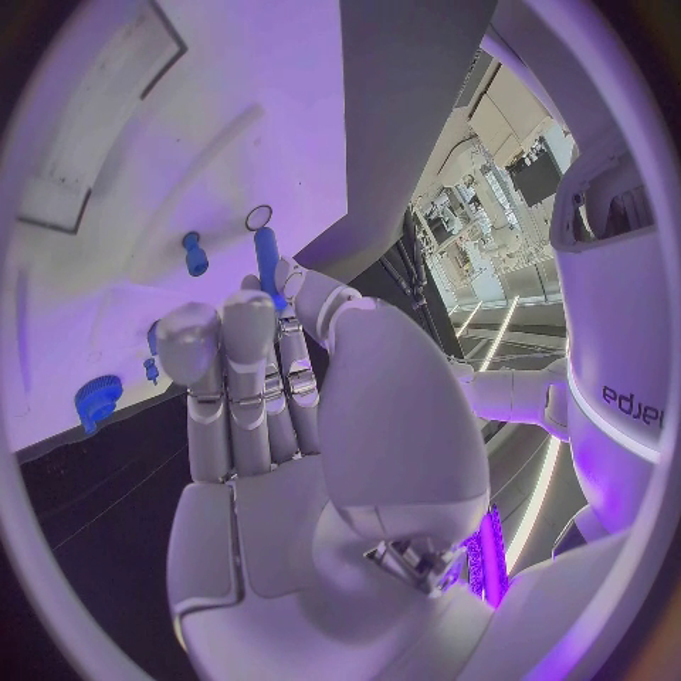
[INFO] additional distance the surface at (x=477, y=382) beyond the surface at (x=314, y=236): 12.2 cm
[INFO] measured depth of the surface at (x=213, y=185): 7.9 cm
[INFO] real distance the surface at (x=477, y=382) to the surface at (x=375, y=202): 35.6 cm
[INFO] depth order the surface at (x=375, y=202) vs the surface at (x=352, y=230) - farther: the surface at (x=352, y=230)
[INFO] the surface at (x=410, y=163) depth: 20.0 cm
